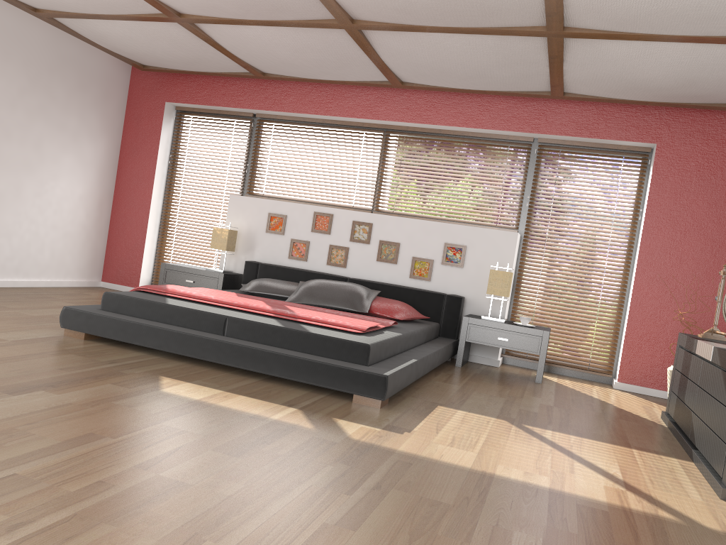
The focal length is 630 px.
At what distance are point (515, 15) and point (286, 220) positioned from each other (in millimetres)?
3126

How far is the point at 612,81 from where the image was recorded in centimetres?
461

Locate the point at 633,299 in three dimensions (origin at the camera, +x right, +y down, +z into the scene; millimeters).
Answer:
(2294, 231, 5332)

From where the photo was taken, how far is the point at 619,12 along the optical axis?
349 cm

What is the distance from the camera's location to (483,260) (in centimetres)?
562

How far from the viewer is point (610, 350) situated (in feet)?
18.1

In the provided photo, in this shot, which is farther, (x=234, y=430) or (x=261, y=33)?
(x=261, y=33)

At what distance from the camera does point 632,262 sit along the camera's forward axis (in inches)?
218

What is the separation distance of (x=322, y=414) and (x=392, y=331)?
1385 mm

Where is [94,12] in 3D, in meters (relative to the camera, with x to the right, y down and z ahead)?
(-2.11, -2.05, 4.95)

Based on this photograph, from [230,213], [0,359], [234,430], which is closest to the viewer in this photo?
[234,430]

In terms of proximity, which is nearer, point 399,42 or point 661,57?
point 661,57

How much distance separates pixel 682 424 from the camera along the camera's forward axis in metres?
3.75

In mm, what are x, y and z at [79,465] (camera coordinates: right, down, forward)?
(-906, 616, 2012)

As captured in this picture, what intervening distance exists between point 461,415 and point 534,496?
1.14 m

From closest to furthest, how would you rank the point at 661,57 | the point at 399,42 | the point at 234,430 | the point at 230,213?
1. the point at 234,430
2. the point at 661,57
3. the point at 399,42
4. the point at 230,213

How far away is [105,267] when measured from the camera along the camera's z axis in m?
6.98

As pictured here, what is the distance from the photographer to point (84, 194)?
21.5 feet

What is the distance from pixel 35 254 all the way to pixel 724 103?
6196 mm

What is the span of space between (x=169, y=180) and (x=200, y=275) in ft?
5.19

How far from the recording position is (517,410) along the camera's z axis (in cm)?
387

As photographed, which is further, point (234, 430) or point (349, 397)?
point (349, 397)

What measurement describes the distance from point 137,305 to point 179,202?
10.3 feet
